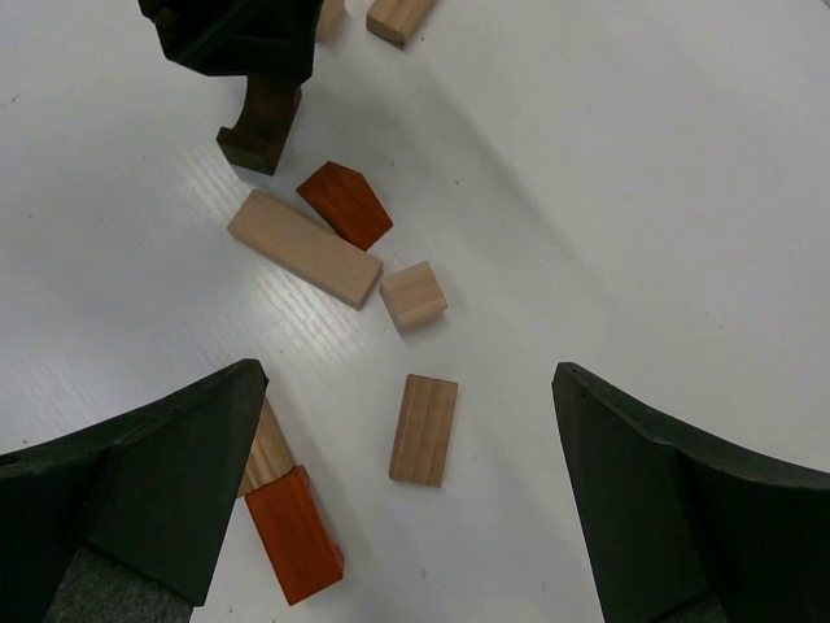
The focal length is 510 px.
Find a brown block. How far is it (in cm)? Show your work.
Location: (306, 561)
Edges: (273, 483), (320, 590)
Size in pixels = √((320 − 273)² + (590 − 483)²) = 117 px
Actual size ≈ 5.8 cm
Distance from the camera = focal length × actual size / size in pixels = 510 × 5.8 / 117 = 25.3 cm
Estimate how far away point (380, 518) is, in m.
0.291
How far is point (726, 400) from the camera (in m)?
0.330
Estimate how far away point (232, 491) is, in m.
0.128
